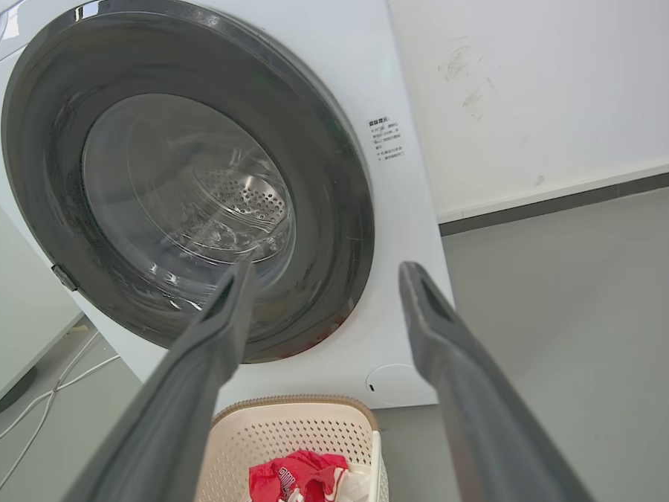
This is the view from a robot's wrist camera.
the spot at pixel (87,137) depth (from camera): 443 millimeters
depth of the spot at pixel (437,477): 573 millimeters
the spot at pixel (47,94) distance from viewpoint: 387 millimeters
